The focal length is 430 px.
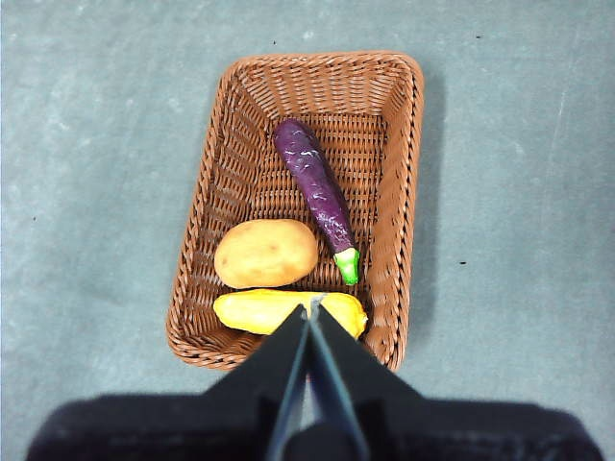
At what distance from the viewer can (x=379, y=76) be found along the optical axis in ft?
1.32

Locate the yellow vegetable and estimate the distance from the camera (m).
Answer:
[269,311], 0.358 m

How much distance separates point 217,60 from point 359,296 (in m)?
0.33

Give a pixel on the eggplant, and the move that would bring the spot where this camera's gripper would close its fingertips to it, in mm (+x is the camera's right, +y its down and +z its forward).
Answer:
[315, 192], offset (1, -59, 251)

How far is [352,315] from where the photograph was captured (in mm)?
348

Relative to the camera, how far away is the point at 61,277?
18.31 inches

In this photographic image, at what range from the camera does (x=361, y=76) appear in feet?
1.34

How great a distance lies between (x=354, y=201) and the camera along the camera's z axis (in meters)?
0.42

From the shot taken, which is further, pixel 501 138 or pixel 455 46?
pixel 455 46

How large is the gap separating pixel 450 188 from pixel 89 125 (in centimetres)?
42.0

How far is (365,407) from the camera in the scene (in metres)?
0.07

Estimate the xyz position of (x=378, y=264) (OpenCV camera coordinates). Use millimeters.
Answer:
(55, 31, 375)

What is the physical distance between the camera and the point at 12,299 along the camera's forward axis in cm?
46.7

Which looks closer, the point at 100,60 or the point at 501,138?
the point at 501,138

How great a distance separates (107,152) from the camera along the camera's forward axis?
1.651ft

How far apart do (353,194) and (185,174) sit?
0.615 feet

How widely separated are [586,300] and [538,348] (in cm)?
5.7

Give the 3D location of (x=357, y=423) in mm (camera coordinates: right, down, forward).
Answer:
(7, 33, 73)

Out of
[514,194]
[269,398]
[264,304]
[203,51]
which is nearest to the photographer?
[269,398]
